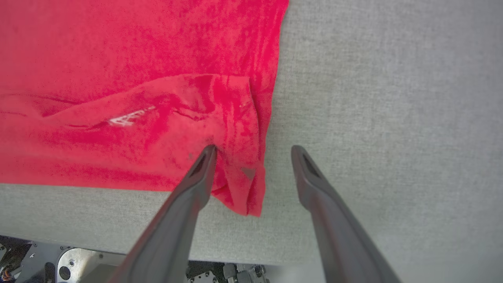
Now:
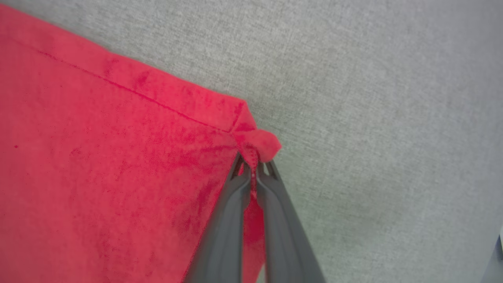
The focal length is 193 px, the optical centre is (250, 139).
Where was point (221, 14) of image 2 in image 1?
out of view
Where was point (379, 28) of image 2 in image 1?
out of view
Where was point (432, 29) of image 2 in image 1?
out of view
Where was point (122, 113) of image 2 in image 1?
out of view
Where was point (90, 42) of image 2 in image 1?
out of view
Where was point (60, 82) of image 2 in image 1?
out of view
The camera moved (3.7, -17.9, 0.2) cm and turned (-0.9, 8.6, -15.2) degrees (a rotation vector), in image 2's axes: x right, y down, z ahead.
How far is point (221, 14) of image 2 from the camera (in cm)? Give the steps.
Match in image 1: out of view, so can't triangulate
Depth: about 10.8 cm
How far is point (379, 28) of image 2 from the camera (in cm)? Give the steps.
Match in image 1: out of view, so can't triangulate
Depth: about 12.9 cm
